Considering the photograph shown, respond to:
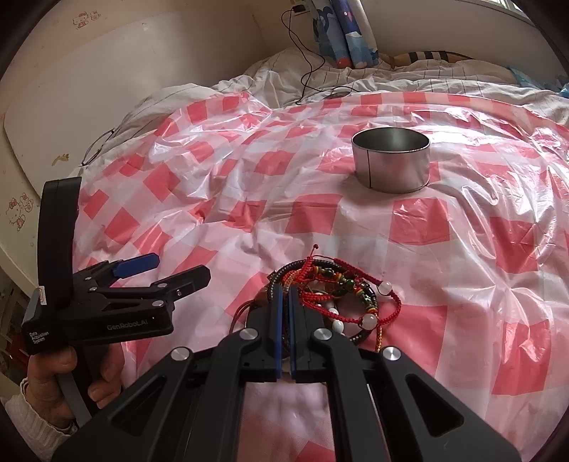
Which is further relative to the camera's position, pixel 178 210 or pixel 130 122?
pixel 130 122

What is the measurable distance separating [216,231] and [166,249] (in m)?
0.08

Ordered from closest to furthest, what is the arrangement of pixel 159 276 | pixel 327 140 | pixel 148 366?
pixel 148 366 → pixel 159 276 → pixel 327 140

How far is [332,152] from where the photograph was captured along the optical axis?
305mm

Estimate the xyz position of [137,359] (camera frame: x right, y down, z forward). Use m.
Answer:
(-0.148, 0.122, 0.157)

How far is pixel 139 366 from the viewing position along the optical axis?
15.0 cm

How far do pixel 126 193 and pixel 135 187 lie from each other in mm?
20

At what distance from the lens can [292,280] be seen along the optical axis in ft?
0.50

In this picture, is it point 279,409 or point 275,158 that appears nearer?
point 279,409

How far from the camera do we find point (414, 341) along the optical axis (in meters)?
0.11

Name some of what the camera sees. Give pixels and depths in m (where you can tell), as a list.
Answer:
- round metal tin (391,163): 0.201 m
- black cable (314,66)
- red-checked plastic sheet (426,220): 0.167 m

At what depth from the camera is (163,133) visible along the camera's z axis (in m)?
0.37

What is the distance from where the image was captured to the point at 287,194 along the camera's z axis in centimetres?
27.6

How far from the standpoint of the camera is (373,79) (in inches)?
22.68

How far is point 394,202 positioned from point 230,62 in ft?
3.48

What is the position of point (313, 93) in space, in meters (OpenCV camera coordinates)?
(0.100, -0.525, 0.663)

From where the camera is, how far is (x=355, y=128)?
34.8cm

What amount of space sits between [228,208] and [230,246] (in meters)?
0.09
